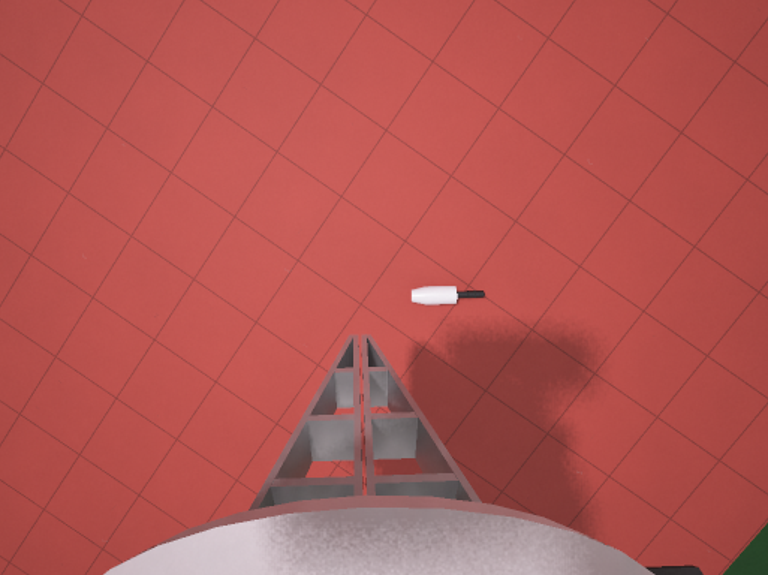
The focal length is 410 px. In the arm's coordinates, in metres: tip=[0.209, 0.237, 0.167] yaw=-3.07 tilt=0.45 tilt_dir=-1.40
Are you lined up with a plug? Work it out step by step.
Plug: pixel (442, 294)
Going straight down, the gripper lands at: (367, 303)
Error right in the picture ≈ 0.036 m
Error up in the picture ≈ 0.005 m
Picture right, in the arm's axes = (cos(yaw), sin(yaw)) = (cos(-3.07), sin(-3.07)) = (-0.997, -0.072)
Picture up, in the arm's axes = (-sin(yaw), cos(yaw)) = (0.072, -0.997)
Move = error right × picture right + error up × picture up = 0.036 × (-0.997, -0.072) + 0.005 × (0.072, -0.997) = (-0.036, -0.008) m
Target = tip + move = (0.209, 0.237) + (-0.036, -0.008) = (0.173, 0.229) m
Length of the move = √((-0.036)² + (-0.008)²) = 0.037 m
Lined up (within 0.02 m)? 0.037 ≥ 0.02, so no
